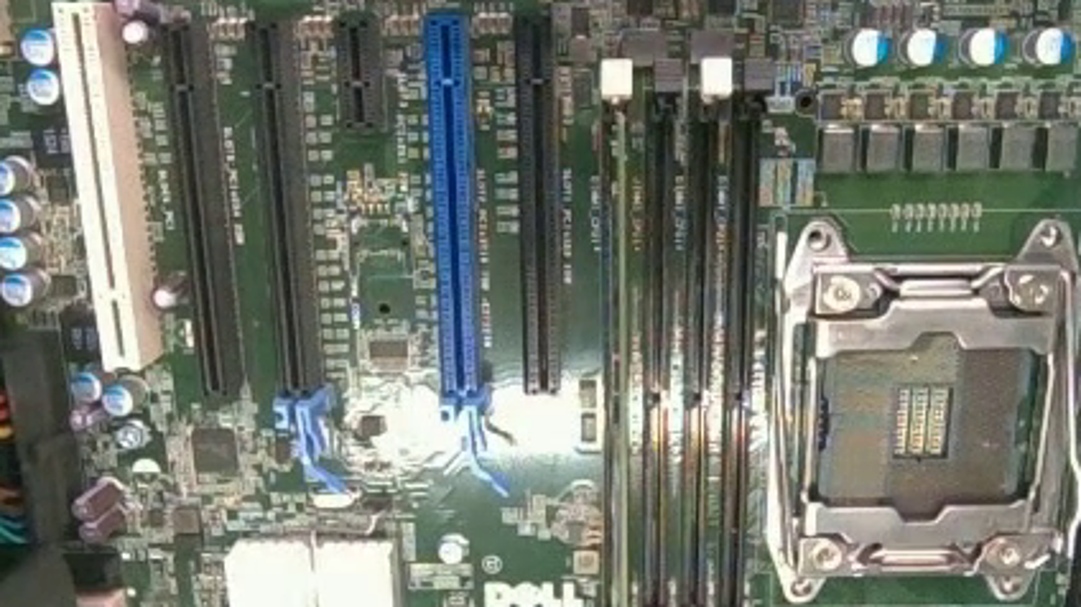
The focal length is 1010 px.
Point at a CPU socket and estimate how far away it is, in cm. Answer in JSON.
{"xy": [924, 373], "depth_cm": 25.1}
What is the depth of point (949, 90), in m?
0.234
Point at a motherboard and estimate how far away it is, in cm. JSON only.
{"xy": [608, 289], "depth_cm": 24.9}
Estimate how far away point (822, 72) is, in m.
0.234
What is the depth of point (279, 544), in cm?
26.5
